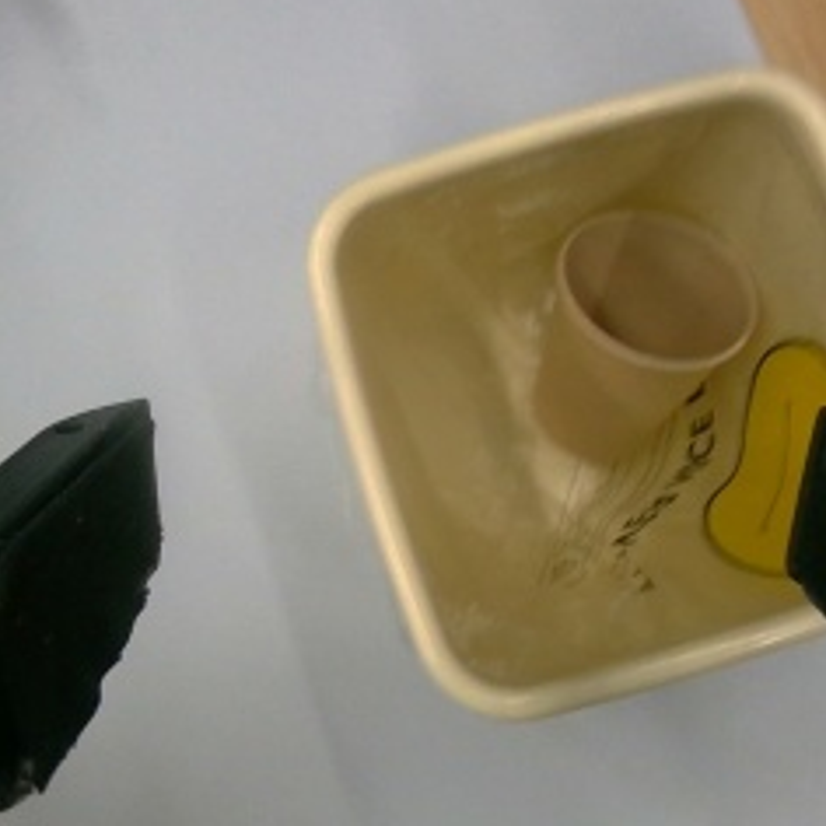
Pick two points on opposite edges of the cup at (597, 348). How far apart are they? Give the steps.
True size ~ 9.8 cm
Opposite edges: (536, 410), (709, 237)
Size in pixels = sqrt((709 - 536)**2 + (410 - 237)**2) = 245 px
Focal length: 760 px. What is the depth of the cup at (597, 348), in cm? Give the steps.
Depth = focal length * true size / size in pixels = 760 * 9.8 / 245 = 30.4 cm
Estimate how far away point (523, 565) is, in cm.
32.3
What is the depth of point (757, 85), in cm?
21.4
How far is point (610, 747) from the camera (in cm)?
34.4
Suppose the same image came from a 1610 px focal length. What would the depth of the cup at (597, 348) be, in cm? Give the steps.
Depth = focal length * true size / size in pixels = 1610 * 9.8 / 245 = 64.4 cm
